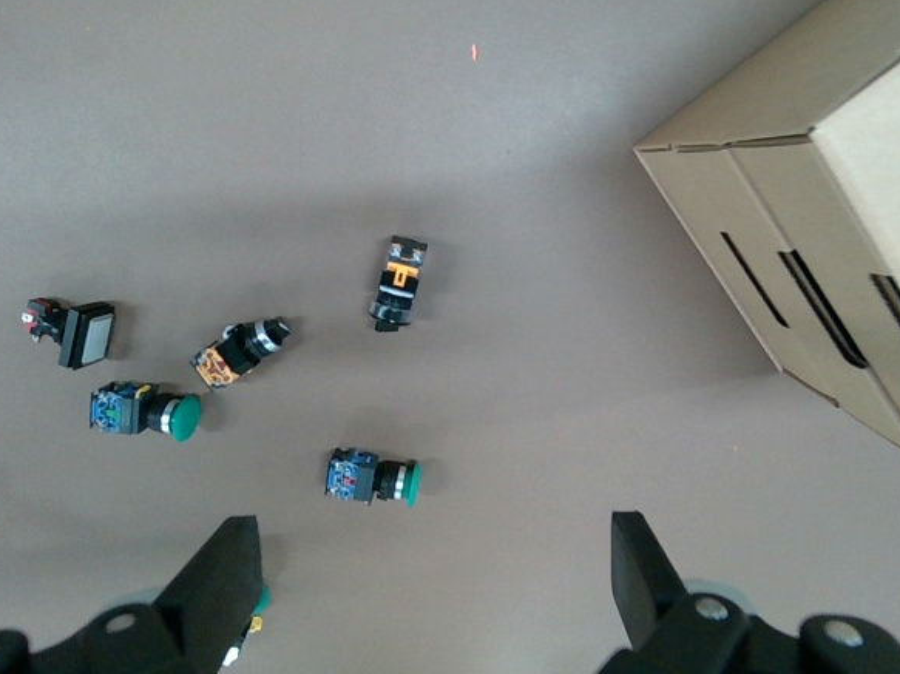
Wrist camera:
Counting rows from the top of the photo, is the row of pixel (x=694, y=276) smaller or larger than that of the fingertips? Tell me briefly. The row number is smaller for pixel (x=694, y=276).
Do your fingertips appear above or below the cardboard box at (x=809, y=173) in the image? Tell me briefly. In the image, the fingertips are below the cardboard box at (x=809, y=173).
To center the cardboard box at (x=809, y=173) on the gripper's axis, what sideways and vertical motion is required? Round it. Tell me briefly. Shift 6 in to the right and 4 in up.
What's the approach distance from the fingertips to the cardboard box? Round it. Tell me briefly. Something like 4 in.
